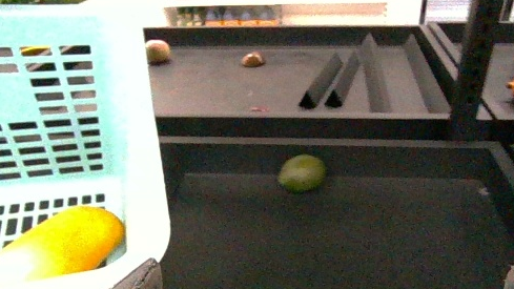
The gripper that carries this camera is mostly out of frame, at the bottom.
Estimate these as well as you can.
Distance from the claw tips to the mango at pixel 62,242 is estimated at 31.1 cm.
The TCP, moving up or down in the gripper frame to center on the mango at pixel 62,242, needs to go 14.1 cm down.
